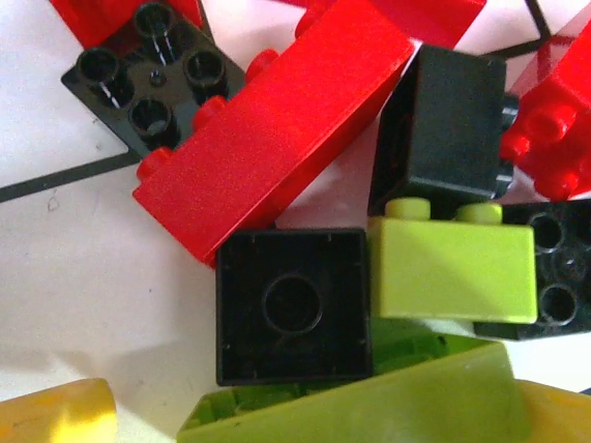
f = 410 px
For the small lime brick near (453, 271) to be centred across the width of the image, it must move to the left.
Side of the gripper the long lime brick near (360, 431) is on (as seen in the image): right
If the robot picked up the upturned black brick near (293, 305), it would carry it to the small lime brick near (453, 271) by moving it to the right in the frame.
Horizontal move in the image needed to bring the small lime brick near (453, 271) to the long red brick near (277, 135): left.
Along the image's vertical axis, the small lime brick near (453, 271) is displaced from the long red brick near (277, 135) in this direction: down.
Vertical direction in the photo, the long red brick near (277, 135) to the upturned black brick near (293, 305): down.
The vertical direction in the picture that takes the long lime brick near (360, 431) to the small lime brick near (453, 271) is up.
